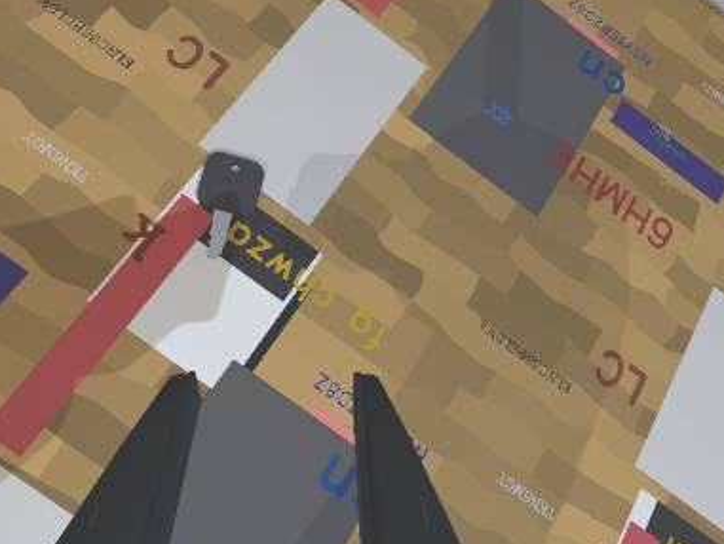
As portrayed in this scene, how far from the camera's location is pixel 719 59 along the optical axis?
11.54 inches

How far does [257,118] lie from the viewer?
216mm

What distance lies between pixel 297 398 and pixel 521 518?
0.109 metres

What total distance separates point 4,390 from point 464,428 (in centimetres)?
18.2

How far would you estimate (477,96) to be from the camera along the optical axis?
0.813ft

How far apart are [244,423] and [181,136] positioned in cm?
12.3

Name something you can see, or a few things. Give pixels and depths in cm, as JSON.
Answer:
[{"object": "key", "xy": [228, 193], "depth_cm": 20.5}]

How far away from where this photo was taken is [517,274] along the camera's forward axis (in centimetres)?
23.7

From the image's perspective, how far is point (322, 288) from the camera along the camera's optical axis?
0.212m

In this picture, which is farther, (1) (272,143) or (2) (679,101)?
(2) (679,101)

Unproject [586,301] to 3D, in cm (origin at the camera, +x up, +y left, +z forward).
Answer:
(-1.4, -10.6, 24.4)

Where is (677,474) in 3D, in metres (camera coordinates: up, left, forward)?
(-0.093, -0.145, 0.241)

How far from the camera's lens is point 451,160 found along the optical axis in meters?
0.238

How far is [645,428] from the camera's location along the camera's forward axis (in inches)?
9.47

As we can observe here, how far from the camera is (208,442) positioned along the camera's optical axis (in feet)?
0.623
